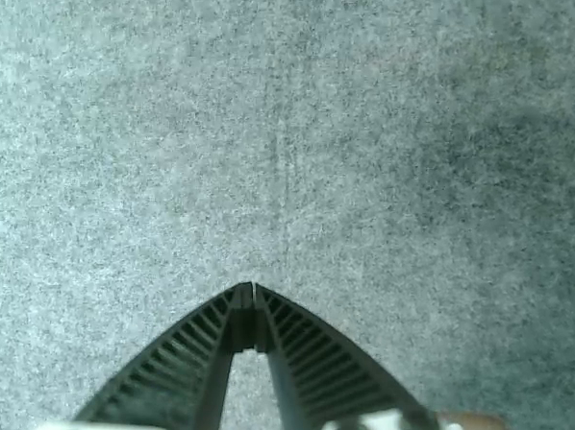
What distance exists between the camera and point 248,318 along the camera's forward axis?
0.384 ft

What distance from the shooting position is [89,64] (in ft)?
0.965

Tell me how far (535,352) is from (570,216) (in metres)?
0.072

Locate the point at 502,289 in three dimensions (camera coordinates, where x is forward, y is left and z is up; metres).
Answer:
(0.230, -0.112, -0.039)

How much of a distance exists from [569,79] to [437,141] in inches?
2.79

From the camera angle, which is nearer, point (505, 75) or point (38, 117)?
point (505, 75)

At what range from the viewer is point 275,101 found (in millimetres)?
262

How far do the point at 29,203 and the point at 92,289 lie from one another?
79 millimetres

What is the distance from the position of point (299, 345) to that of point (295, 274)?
6.21 inches

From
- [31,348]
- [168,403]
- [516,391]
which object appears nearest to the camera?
[168,403]

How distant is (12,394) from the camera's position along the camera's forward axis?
11.79 inches

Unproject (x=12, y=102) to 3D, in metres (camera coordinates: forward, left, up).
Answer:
(0.308, 0.197, 0.081)

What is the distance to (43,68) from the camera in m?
0.303

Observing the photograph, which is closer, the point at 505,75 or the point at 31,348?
the point at 505,75

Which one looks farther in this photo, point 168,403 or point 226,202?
point 226,202

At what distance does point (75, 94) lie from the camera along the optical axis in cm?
29.6

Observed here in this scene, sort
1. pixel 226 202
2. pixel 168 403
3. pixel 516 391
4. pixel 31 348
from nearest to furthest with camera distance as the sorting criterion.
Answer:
pixel 168 403
pixel 516 391
pixel 226 202
pixel 31 348

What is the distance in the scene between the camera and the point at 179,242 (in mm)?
274

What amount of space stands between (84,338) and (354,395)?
10.22 inches

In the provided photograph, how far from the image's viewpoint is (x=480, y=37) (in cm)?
23.8

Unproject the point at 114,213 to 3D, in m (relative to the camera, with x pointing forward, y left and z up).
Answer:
(0.286, 0.114, 0.001)

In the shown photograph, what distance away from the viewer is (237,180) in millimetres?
267

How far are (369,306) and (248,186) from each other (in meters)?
0.100
